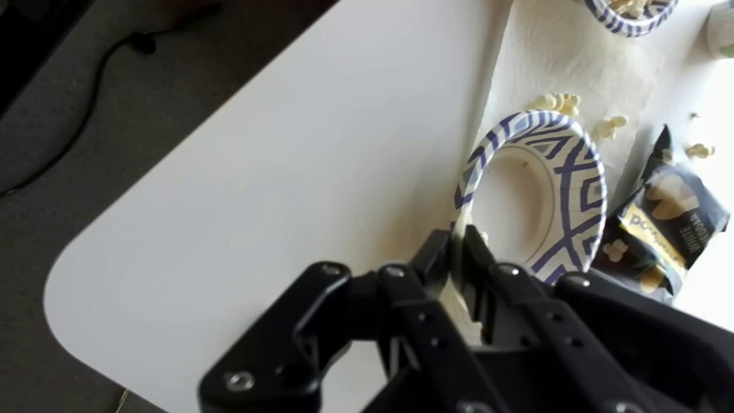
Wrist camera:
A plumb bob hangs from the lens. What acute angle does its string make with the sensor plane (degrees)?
63 degrees
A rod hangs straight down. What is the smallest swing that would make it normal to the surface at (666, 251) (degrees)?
17 degrees
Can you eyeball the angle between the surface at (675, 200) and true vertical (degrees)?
70 degrees
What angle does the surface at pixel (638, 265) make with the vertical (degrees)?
51 degrees
